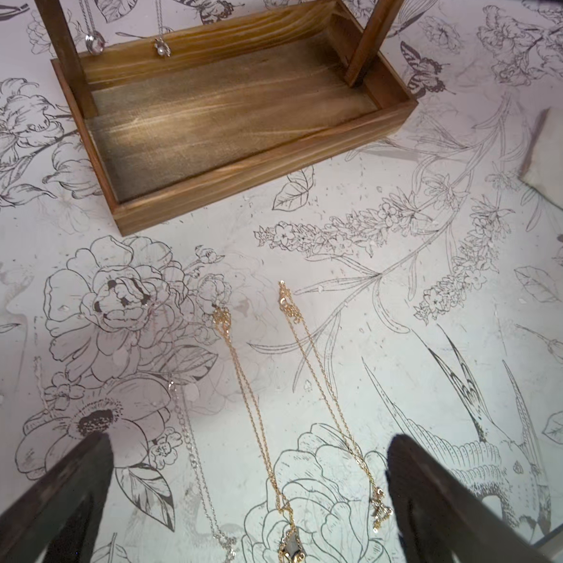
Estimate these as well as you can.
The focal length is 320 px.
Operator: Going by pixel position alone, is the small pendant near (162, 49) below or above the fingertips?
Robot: In the image, the small pendant near (162, 49) is above the fingertips.
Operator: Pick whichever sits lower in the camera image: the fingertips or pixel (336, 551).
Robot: In the camera image, pixel (336, 551) appears lower than the fingertips.
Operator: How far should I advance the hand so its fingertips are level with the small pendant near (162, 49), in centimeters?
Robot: Roughly 28.4 centimeters ahead of the tips.
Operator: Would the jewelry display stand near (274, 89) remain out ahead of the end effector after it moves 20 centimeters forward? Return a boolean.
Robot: True
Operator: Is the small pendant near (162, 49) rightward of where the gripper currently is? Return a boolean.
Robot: False
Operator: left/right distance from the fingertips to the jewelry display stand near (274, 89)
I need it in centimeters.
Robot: Maybe 2.4 centimeters to the right.
